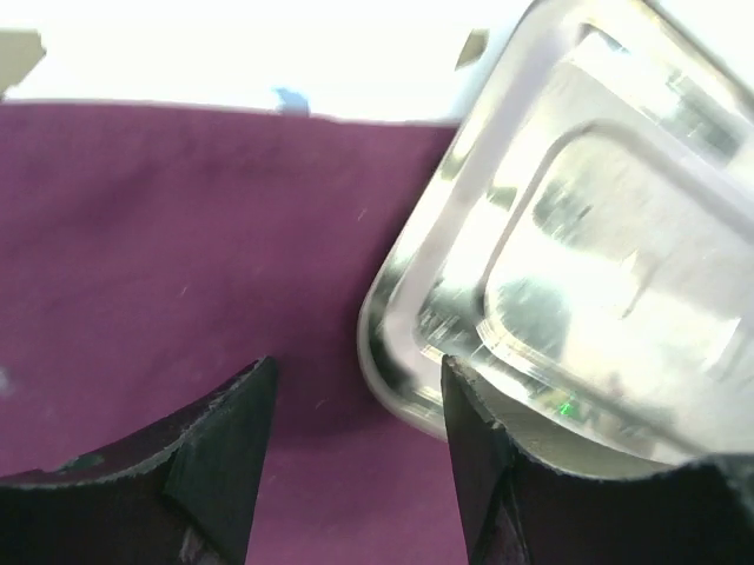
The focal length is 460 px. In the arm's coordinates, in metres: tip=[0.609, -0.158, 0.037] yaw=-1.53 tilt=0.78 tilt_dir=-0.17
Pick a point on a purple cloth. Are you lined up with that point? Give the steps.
Purple cloth: at (182, 246)
Where the gripper would land if it went straight down: (355, 357)
Offset right in the picture: about -0.055 m
Offset up in the picture: about 0.037 m
Picture right, in the arm's axes = (cos(yaw), sin(yaw)) = (cos(-1.53), sin(-1.53)) = (0.041, -0.999)
Picture up, in the arm's axes = (-sin(yaw), cos(yaw)) = (0.999, 0.041)
Move = offset right * picture right + offset up * picture up = -0.055 * (0.041, -0.999) + 0.037 * (0.999, 0.041) = (0.035, 0.056) m
Target = tip + move = (0.609, -0.158) + (0.035, 0.056) = (0.644, -0.102) m
Length of the move = sqrt(0.035^2 + 0.056^2) = 0.066 m
Lined up (within 0.02 m)? 0.066 >= 0.02, so no
